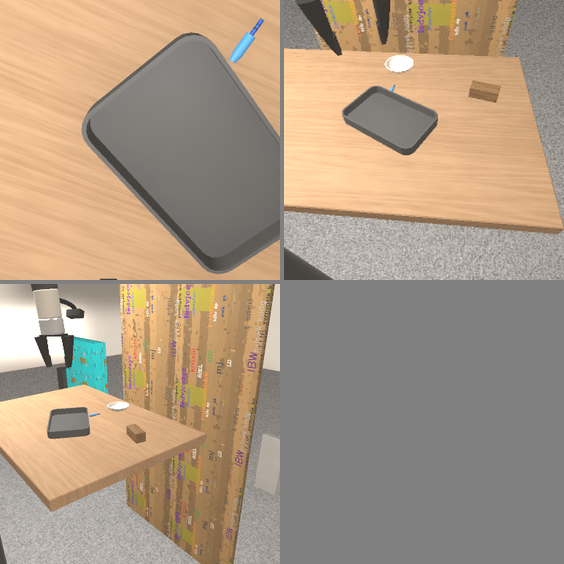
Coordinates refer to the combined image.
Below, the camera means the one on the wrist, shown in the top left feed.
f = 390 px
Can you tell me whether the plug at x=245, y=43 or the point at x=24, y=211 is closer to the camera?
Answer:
the plug at x=245, y=43
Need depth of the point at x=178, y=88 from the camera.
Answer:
roughly 31.6 centimetres
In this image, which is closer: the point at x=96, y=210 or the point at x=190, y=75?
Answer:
the point at x=190, y=75
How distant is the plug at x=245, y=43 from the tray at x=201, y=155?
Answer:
roughly 9.9 centimetres
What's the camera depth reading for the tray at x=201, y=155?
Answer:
roughly 33.5 centimetres
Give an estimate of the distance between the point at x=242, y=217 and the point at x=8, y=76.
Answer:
roughly 23.5 centimetres
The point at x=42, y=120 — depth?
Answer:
roughly 33.2 centimetres
